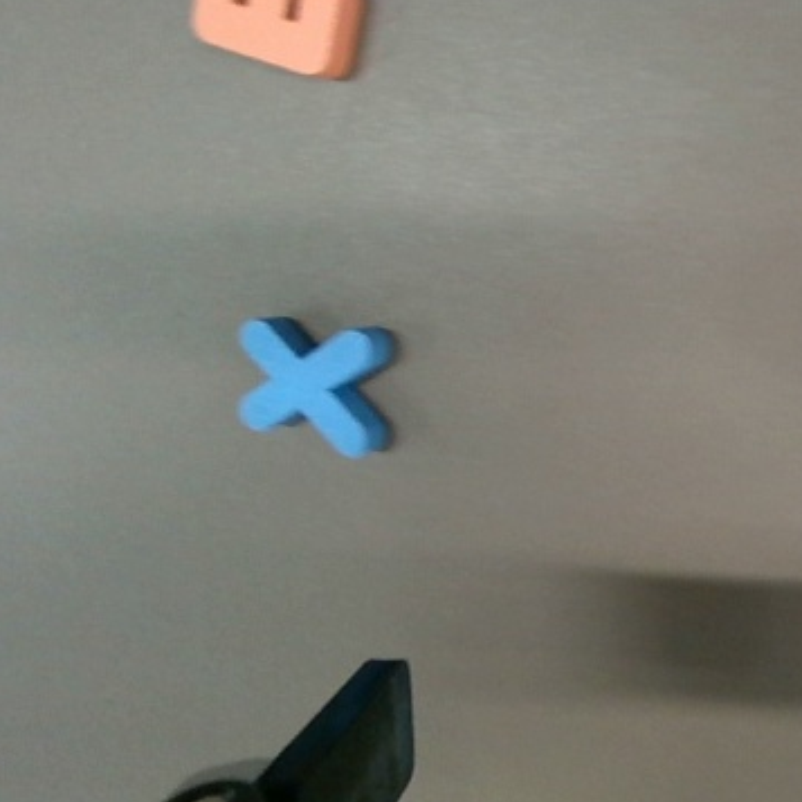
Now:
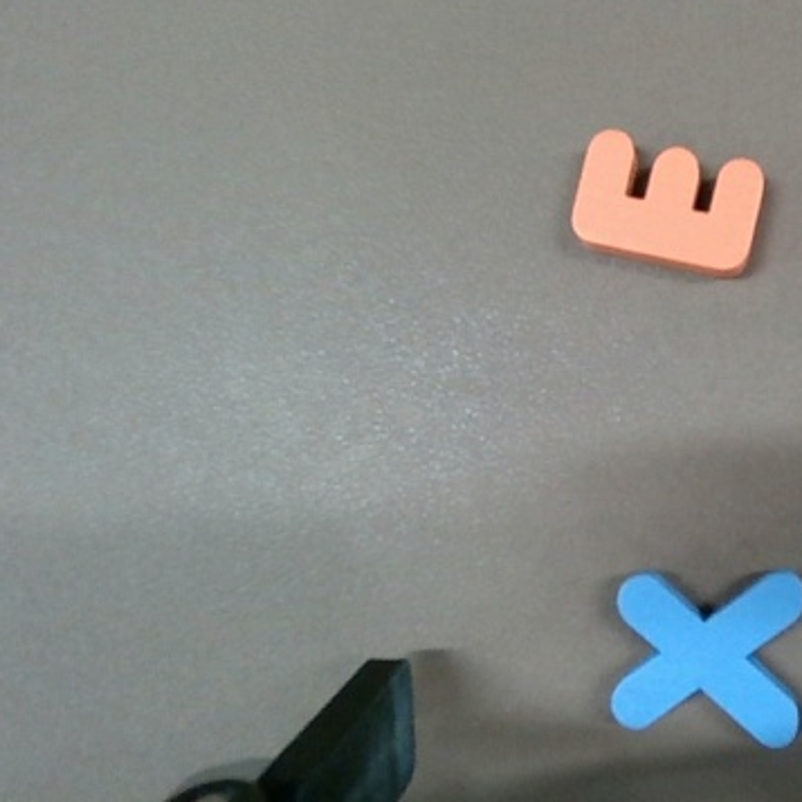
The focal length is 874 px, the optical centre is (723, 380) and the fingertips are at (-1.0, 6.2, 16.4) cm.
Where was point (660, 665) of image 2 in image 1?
[271, 388]
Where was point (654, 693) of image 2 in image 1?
[268, 407]
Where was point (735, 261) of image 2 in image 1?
[320, 67]
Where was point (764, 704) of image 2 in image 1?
[341, 425]
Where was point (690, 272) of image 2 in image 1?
[290, 74]
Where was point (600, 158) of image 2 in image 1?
out of view
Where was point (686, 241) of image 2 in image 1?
[281, 46]
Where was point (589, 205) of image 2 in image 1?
[203, 10]
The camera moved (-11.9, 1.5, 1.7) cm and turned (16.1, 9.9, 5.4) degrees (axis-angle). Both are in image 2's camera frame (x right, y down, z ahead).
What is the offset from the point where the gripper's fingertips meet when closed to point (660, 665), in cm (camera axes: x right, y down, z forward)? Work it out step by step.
Same point in image 1: (271, 388)
Lens distortion: small
Corrected for the turn = (271, 388) rotated by (-16.1, -9.9, -5.4) degrees = (41, 717)
Disparity in x = 41 − 660 = -619 px
Pixels from centre = 41 − 723 = -682 px
Depth = (focal length × move right − pixels from centre × move ahead) / disparity = (874 × (-11.9) − (-682) × 1.7) / (-619) = (-10400.6 − (-1159.4)) / (-619) = -9241.2 / (-619) = 14.9 cm
Right of the camera = (x − centre x) × depth / focal length = (660 − 723) × 14.9 / 874 = -1.1 cm
Down from the camera = (y − centre y) × depth / focal length = (665 − 380) × 14.9 / 874 = 4.9 cm
From the fingertips = (right, down, depth) − fingertips = (-1.1, 4.9, 14.9) − (-1.0, 6.2, 16.4) = (-0.1, -1.3, -1.5) cm
Would the fingertips close on that exact spot? maybe
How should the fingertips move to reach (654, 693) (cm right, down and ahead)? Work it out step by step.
Same point in image 1: (268, 407)
Lens distortion: small
Corrected for the turn = (268, 407) rotated by (-16.1, -9.9, -5.4) degrees = (35, 742)
Disparity in x = 35 − 654 = -619 px
Pixels from centre = 35 − 723 = -688 px
Depth = (focal length × move right − pixels from centre × move ahead) / disparity = (874 × (-11.9) − (-688) × 1.7) / (-619) = (-10400.6 − (-1169.6)) / (-619) = -9231 / (-619) = 14.9 cm
Right of the camera = (x − centre x) × depth / focal length = (654 − 723) × 14.9 / 874 = -1.2 cm
Down from the camera = (y − centre y) × depth / focal length = (693 − 380) × 14.9 / 874 = 5.3 cm
From the fingertips = (right, down, depth) − fingertips = (-1.2, 5.3, 14.9) − (-1.0, 6.2, 16.4) = (-0.2, -0.9, -1.5) cm
Would the fingertips close on that exact spot? yes
